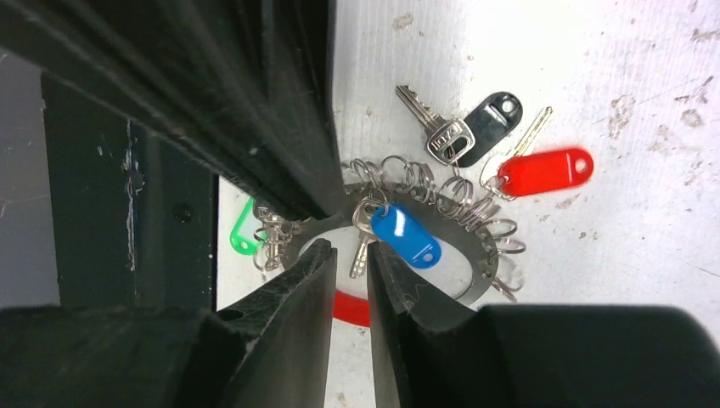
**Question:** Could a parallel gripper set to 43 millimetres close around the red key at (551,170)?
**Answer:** Yes.

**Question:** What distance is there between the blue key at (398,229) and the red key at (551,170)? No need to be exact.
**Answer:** 89 millimetres.

